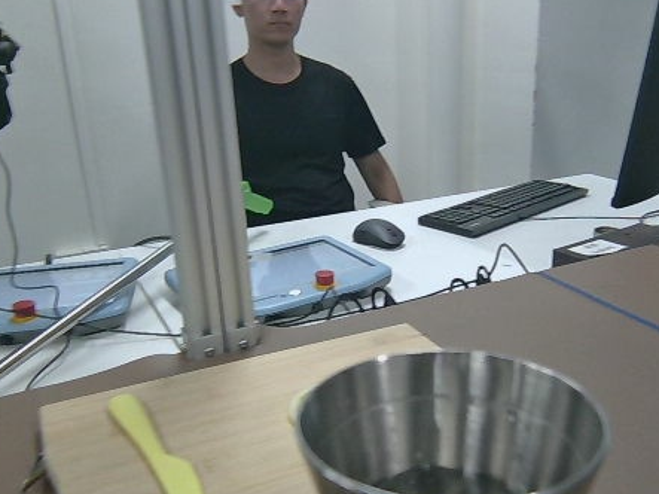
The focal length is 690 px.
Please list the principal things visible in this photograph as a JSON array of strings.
["person", "metal bowl", "wooden board", "yellow utensil", "metal post", "keyboard", "computer mouse", "blue-framed devices with red buttons", "cables", "desk"]
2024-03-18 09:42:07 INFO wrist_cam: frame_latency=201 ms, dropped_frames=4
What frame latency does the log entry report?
The log entry reports a frame latency of 201 ms.
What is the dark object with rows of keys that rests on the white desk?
It is a computer keyboard.
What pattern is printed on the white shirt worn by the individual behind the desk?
The shirt is black and plain.
camera to the point at (66,49) distance pls
About 2304 millimeters.
